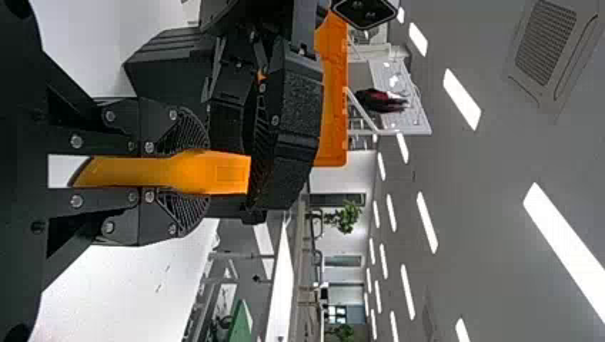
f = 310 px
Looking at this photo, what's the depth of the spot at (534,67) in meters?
roughly 2.52 metres

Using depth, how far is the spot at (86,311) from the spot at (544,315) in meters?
roughly 3.31 metres

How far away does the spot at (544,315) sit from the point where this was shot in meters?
roughly 2.57 metres

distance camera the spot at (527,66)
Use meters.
roughly 2.61 metres

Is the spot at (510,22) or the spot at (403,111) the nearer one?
the spot at (403,111)

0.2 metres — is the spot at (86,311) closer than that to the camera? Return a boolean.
false

